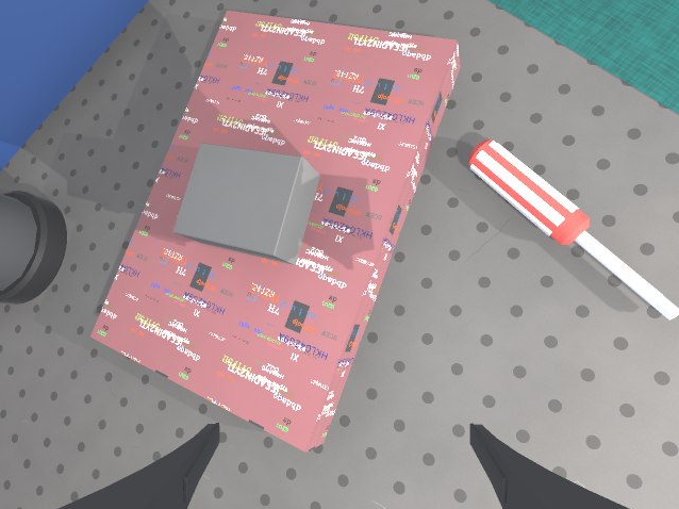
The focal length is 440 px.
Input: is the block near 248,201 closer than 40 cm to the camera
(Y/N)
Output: Y
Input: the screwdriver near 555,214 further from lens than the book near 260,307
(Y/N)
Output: N
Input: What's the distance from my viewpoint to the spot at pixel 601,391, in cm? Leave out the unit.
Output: 22
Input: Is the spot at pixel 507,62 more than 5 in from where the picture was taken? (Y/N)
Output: Y
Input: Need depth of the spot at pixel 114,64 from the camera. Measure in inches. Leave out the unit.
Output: 15
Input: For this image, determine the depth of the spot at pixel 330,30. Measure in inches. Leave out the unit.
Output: 11
